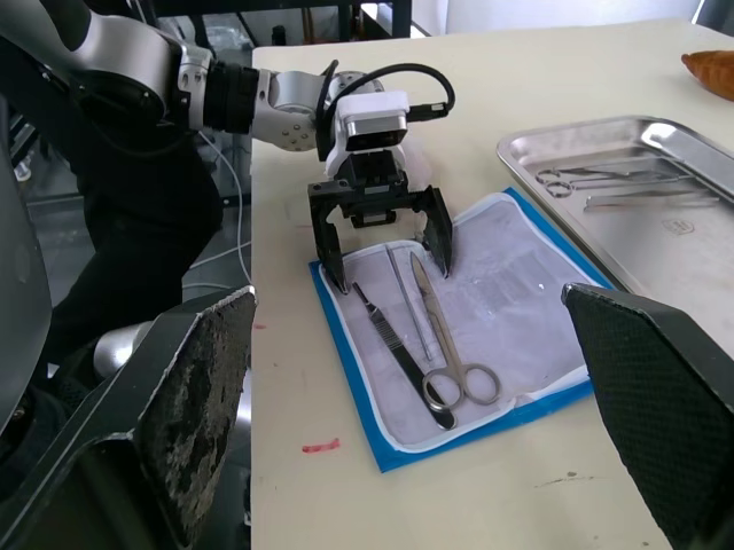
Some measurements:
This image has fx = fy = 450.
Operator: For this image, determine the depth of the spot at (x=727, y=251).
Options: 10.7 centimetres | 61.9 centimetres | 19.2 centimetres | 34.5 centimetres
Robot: 34.5 centimetres
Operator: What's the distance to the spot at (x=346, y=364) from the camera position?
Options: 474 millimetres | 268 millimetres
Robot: 268 millimetres
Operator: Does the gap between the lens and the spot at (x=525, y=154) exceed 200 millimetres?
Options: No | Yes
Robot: Yes
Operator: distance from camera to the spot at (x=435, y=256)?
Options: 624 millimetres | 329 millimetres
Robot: 329 millimetres
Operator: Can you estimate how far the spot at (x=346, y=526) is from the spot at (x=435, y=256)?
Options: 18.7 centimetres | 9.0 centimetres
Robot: 18.7 centimetres
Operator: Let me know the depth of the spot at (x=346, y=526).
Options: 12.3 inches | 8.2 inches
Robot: 8.2 inches
